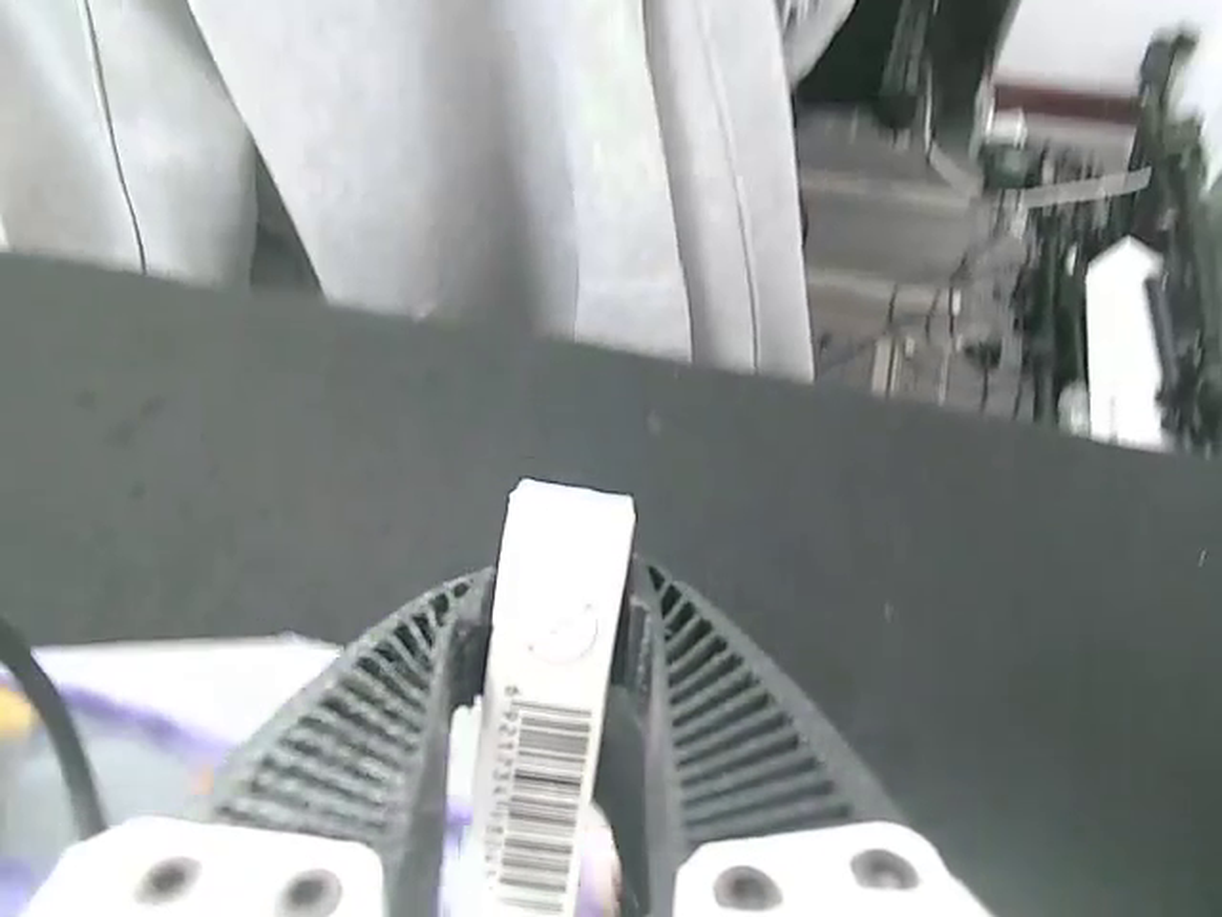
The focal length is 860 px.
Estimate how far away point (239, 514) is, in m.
0.392
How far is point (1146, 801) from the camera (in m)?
0.307
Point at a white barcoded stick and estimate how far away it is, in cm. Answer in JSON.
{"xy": [541, 765], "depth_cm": 12.9}
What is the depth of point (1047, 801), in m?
0.310
